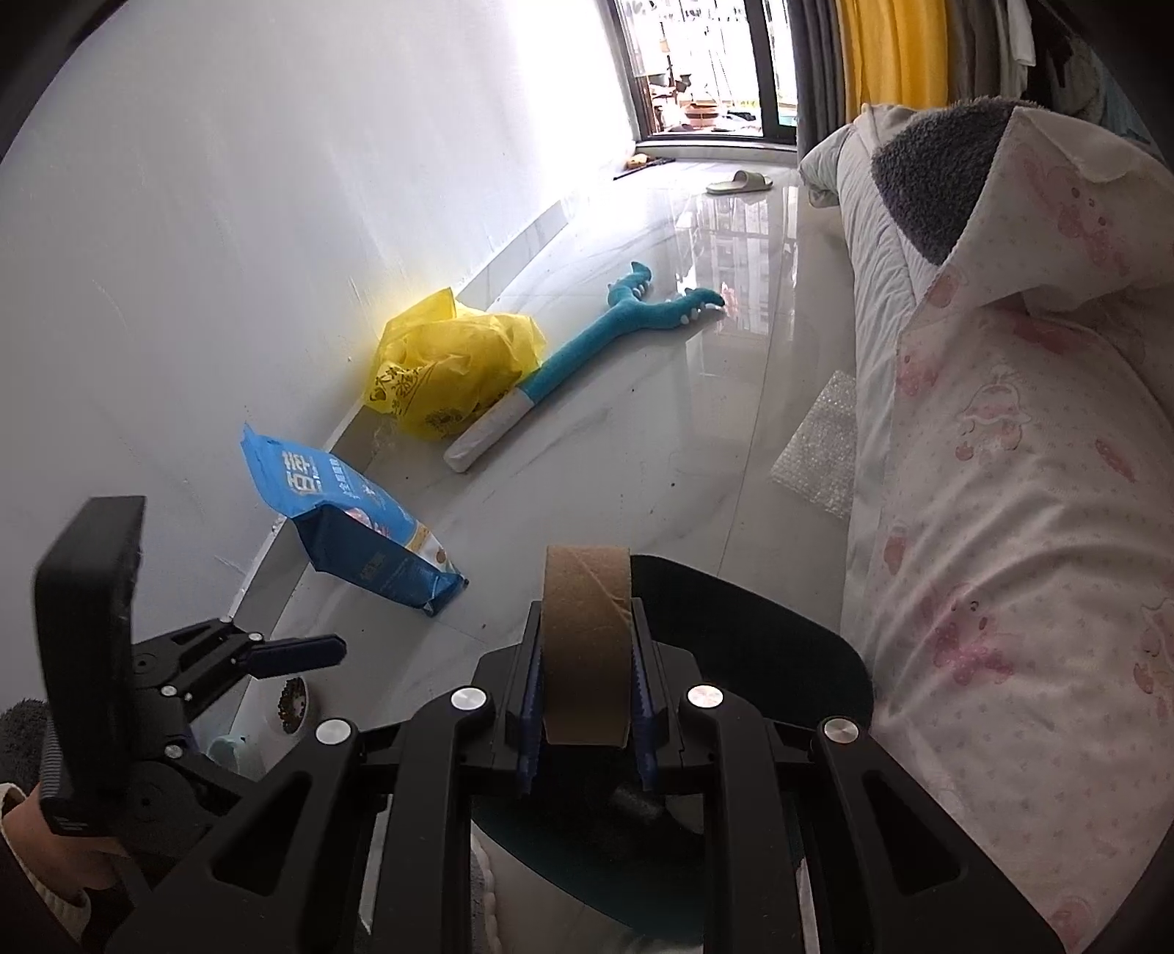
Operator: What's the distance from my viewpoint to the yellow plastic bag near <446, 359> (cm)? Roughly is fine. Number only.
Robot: 72
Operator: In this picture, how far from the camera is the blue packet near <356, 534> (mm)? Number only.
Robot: 464
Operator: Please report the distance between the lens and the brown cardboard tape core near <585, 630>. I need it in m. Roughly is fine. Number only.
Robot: 0.10
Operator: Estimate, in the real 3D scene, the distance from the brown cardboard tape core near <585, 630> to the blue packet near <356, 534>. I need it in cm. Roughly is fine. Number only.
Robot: 45
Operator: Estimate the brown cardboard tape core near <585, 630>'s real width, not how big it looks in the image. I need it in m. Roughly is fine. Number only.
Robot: 0.02
